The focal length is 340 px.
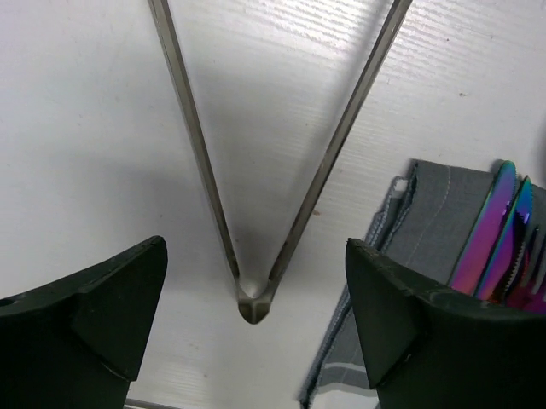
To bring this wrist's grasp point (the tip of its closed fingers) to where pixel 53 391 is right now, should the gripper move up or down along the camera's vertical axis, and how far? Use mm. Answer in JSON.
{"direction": "down", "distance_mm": 25}

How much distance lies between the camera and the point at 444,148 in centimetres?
18.6

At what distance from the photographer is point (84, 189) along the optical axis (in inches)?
7.91

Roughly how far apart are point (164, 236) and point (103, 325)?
0.398 feet

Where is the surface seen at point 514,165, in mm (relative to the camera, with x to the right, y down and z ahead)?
(142, -24, 189)

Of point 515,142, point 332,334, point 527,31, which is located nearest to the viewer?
point 527,31

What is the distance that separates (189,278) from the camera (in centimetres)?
22.7

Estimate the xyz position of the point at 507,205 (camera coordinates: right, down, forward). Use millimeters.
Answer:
(141, -1, 195)

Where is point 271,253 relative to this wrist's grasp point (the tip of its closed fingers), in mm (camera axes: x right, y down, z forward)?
(9, 13, 68)

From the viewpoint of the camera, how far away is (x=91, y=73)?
0.174 metres

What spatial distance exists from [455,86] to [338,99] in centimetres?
6.1

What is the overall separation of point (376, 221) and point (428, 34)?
0.338 feet

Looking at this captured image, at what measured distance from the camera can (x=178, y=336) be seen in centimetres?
24.9

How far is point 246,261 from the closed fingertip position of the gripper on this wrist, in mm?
73

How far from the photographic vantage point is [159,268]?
14.2 centimetres

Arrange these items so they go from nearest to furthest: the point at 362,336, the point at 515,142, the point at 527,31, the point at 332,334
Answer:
1. the point at 362,336
2. the point at 527,31
3. the point at 515,142
4. the point at 332,334

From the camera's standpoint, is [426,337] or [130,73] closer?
[426,337]

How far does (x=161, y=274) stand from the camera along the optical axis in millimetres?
146

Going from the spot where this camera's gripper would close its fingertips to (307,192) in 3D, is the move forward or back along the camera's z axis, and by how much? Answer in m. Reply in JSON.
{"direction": "forward", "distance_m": 0.050}

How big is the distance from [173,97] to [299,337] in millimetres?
184

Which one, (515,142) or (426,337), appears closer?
(426,337)

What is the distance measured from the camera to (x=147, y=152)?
19.1 centimetres

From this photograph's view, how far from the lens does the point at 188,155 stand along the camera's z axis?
0.191m

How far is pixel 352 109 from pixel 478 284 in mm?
143

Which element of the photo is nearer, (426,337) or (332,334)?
(426,337)

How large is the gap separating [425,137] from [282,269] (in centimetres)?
11.7

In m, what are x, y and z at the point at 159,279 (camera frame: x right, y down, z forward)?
(-0.046, 0.031, 0.143)
